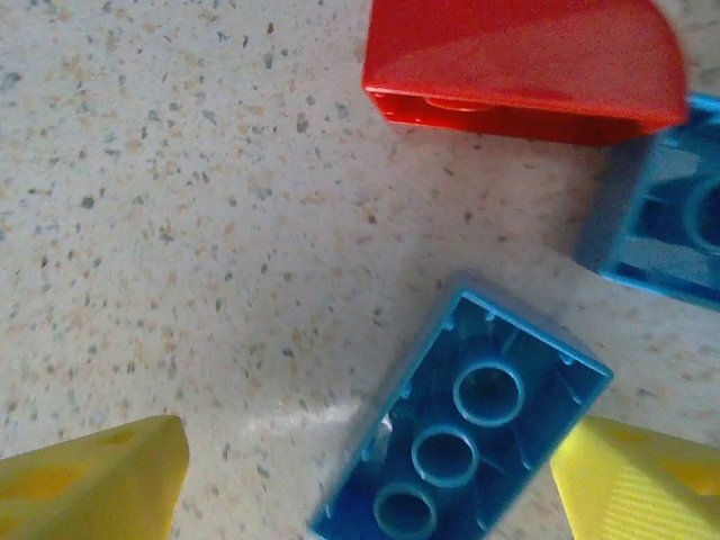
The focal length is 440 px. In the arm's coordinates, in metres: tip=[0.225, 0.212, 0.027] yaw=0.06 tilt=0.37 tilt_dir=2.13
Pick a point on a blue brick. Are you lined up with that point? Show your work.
Blue brick: at (493, 383)
Spot straight below the gripper: (381, 401)
Gap right in the image ≈ 0.026 m
Gap up in the image ≈ 0.011 m
Image right, in the arm's axes = (cos(yaw), sin(yaw)) = (cos(0.06), sin(0.06)) = (0.998, 0.060)
Image up, in the arm's axes = (-sin(yaw), cos(yaw)) = (-0.060, 0.998)
Move = gap right · image right + gap up · image up = 0.026 · (0.998, 0.060) + 0.011 · (-0.060, 0.998) = (0.025, 0.013) m
New position = tip + move = (0.225, 0.212) + (0.025, 0.013) = (0.250, 0.225) m
Distance to move = √(0.025² + 0.013²) = 0.028 m
Lined up (within 0.02 m)? 0.028 ≥ 0.02, so no
